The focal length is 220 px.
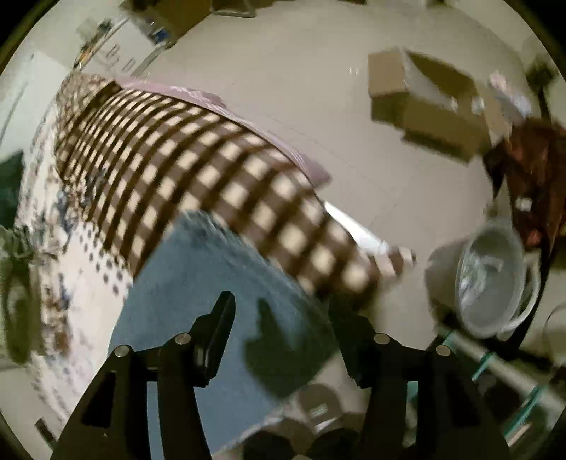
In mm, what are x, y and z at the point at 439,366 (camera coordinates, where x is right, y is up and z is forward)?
(56, -45, 53)

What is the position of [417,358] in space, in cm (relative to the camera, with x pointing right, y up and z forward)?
(5.2, -4.5, 6.3)

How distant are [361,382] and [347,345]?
0.02 metres

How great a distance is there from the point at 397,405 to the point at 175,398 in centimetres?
6.4

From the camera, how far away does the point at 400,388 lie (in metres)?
0.05

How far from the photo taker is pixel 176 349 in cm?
6.7

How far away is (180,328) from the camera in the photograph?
157mm

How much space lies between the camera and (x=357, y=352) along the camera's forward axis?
7.0 centimetres

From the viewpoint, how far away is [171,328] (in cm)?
15.7

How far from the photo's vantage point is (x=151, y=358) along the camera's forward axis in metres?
0.07

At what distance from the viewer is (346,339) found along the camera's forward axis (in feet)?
0.27

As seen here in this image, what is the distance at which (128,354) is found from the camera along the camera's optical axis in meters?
0.06

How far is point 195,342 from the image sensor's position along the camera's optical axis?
7.3 centimetres

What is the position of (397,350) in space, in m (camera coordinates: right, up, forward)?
(0.042, -0.040, 0.065)
